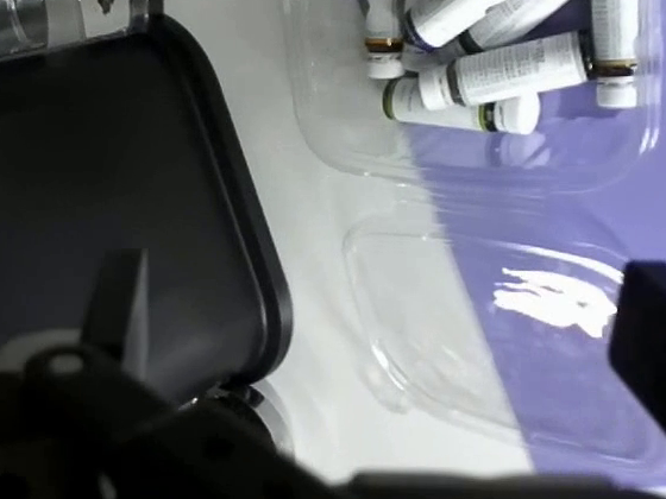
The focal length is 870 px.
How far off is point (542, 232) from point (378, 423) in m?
0.19

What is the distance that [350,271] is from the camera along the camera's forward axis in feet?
1.83

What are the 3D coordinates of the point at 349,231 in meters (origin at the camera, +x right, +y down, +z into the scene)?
(0.009, -0.012, 0.549)

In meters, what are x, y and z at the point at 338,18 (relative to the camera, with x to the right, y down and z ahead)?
(0.003, -0.135, 0.504)

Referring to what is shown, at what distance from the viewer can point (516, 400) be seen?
51.6 cm

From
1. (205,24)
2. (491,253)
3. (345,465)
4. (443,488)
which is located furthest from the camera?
(345,465)

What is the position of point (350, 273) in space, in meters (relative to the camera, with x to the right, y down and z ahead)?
(0.010, 0.015, 0.560)

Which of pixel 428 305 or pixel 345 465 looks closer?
pixel 428 305

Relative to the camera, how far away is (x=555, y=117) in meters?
0.45

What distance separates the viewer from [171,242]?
553 mm

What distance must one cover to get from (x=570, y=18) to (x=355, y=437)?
0.31m

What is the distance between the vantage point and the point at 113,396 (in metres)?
0.11

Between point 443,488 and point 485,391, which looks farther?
point 485,391

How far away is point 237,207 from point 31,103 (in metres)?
0.15

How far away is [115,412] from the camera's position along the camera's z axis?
0.338 feet

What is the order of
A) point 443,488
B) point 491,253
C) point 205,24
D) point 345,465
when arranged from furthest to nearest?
1. point 345,465
2. point 205,24
3. point 491,253
4. point 443,488

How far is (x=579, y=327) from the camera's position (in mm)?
478

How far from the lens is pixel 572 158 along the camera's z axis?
45.0 cm

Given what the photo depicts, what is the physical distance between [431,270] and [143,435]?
1.425 ft

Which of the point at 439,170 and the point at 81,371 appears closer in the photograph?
the point at 81,371

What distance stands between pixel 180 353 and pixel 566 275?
237 mm

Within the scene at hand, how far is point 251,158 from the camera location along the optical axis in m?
0.58

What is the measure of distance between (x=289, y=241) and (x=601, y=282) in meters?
0.20
